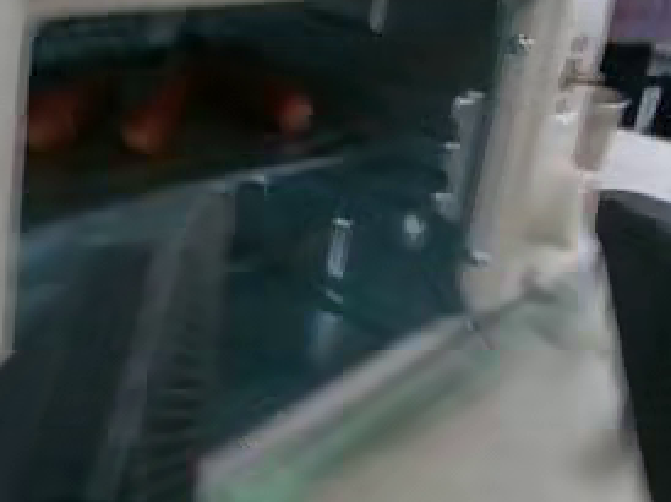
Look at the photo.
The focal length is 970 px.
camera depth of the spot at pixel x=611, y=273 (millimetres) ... 99
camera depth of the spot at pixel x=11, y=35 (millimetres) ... 170
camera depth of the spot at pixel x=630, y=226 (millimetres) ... 95
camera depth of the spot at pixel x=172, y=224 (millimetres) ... 86
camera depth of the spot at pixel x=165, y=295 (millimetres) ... 77
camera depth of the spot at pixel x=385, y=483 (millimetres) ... 375
